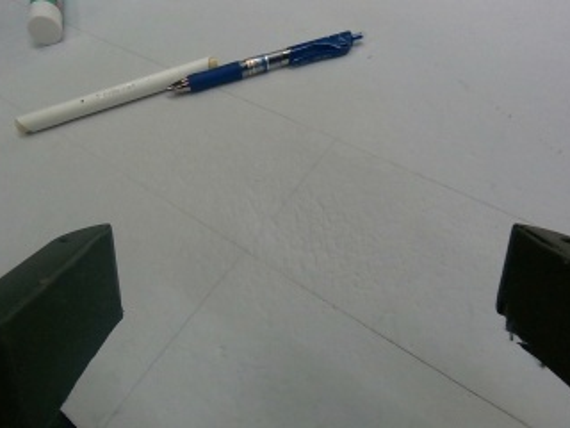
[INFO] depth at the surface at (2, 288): 62 millimeters
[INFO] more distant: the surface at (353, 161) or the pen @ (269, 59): The pen @ (269, 59)
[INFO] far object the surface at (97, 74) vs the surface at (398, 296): The surface at (97, 74)
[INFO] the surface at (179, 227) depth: 214 millimeters
